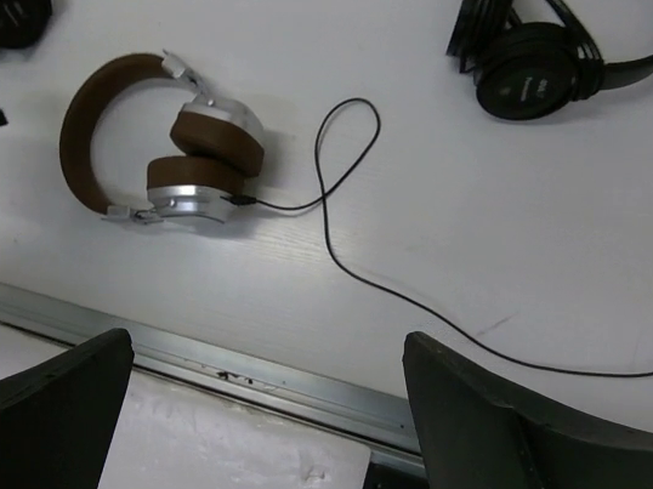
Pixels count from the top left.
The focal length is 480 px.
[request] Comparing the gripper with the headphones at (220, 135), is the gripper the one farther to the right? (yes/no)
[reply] Yes
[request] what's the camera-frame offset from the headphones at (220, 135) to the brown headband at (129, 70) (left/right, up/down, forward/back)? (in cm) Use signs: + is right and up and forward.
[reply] (-9.6, +8.4, +7.6)
